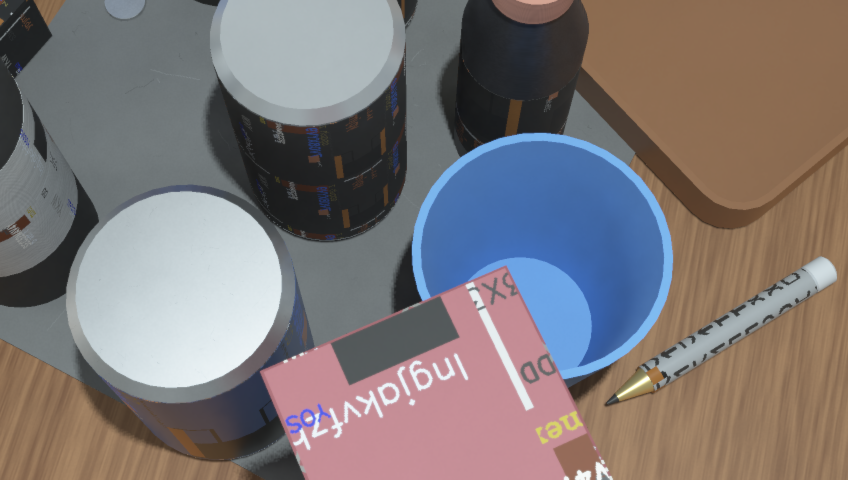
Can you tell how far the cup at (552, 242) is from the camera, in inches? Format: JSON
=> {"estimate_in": 20.7}
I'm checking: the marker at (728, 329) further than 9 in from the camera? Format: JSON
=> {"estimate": true}
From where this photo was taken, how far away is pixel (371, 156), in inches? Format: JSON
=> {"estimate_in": 18.8}
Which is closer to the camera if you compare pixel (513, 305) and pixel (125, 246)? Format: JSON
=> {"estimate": "pixel (513, 305)"}
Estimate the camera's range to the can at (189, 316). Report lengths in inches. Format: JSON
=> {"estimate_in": 16.6}
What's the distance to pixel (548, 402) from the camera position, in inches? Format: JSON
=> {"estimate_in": 12.7}
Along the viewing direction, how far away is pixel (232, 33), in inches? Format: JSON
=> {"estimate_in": 17.4}
